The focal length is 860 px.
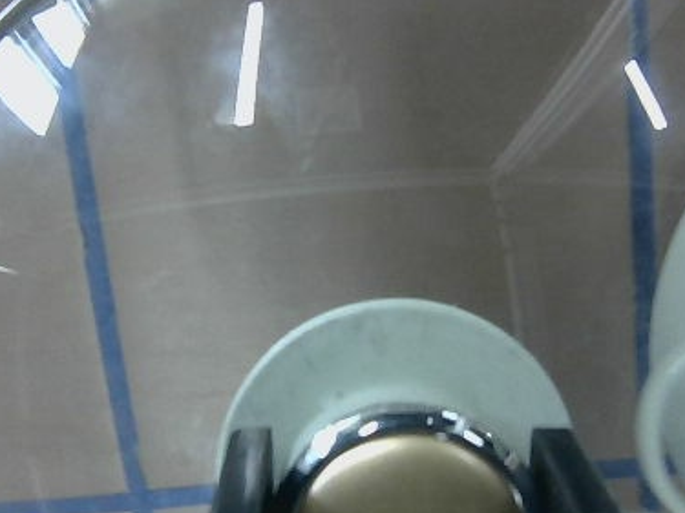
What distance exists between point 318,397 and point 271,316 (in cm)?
23.7

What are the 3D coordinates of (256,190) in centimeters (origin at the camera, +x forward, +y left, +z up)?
(38.4, 3.8, 2.9)

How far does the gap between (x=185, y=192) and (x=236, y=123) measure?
0.128 ft

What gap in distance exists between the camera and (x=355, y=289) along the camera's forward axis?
387 millimetres

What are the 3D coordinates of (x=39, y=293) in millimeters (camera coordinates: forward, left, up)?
(383, 136, -16)

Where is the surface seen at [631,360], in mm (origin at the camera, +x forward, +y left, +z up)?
(386, -131, -47)

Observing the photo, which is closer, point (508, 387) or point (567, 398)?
point (508, 387)

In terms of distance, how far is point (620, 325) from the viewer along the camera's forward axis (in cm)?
38.5

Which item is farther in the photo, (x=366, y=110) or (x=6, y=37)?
(x=366, y=110)

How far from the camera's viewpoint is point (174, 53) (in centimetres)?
36.5

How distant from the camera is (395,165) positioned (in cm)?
38.1

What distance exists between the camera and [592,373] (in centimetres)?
38.9

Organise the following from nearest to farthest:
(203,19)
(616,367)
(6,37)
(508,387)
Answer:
1. (508,387)
2. (6,37)
3. (203,19)
4. (616,367)

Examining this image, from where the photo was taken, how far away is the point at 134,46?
0.36m

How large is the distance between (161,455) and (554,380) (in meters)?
0.19

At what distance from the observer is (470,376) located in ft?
0.51

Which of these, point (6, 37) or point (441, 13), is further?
point (441, 13)

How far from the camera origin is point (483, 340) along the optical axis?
6.34 inches

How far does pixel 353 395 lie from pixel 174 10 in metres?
0.25

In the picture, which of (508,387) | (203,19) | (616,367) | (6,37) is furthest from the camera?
(616,367)

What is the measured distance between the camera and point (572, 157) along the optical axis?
1.241 feet

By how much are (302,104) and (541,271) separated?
130mm

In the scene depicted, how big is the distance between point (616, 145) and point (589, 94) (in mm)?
25
